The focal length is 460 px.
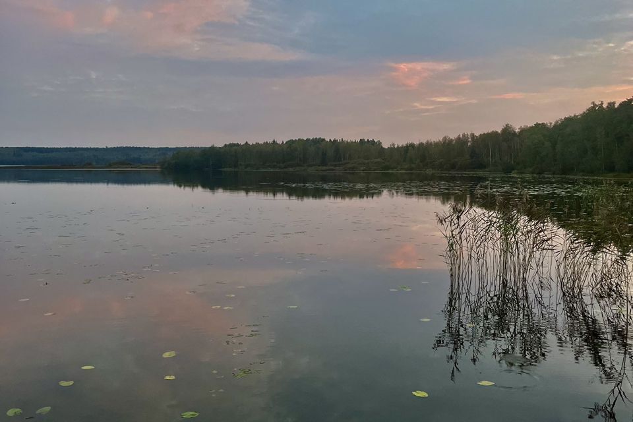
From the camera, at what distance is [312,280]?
10.9m

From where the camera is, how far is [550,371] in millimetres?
6211

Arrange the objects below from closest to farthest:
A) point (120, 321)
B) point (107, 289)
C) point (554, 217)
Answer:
point (120, 321)
point (107, 289)
point (554, 217)

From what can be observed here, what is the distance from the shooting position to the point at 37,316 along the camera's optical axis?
27.2 feet

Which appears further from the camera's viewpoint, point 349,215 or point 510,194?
point 510,194

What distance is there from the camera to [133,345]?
7020mm

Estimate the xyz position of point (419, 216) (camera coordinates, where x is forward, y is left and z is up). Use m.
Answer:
(22.66, -5.06, -0.28)

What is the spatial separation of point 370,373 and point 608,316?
510 cm

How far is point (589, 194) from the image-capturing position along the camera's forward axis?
16219mm

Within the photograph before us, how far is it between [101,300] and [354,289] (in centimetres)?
526

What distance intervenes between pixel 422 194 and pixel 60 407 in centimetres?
3319

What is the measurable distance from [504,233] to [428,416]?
19.5 ft

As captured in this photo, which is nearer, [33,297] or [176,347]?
[176,347]

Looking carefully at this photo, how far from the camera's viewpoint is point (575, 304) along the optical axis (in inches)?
350

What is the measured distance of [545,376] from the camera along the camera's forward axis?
6062 mm

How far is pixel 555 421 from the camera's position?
503 centimetres

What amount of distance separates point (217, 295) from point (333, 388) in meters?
4.51

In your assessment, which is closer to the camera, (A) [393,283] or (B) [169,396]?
(B) [169,396]

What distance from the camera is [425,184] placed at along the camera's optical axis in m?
51.3

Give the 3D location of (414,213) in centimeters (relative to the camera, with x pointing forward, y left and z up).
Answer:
(2409, -514, -12)

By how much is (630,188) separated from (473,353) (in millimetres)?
31381

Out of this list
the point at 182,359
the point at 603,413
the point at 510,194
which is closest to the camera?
the point at 603,413

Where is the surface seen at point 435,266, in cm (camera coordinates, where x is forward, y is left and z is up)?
(1236, -321, -148)
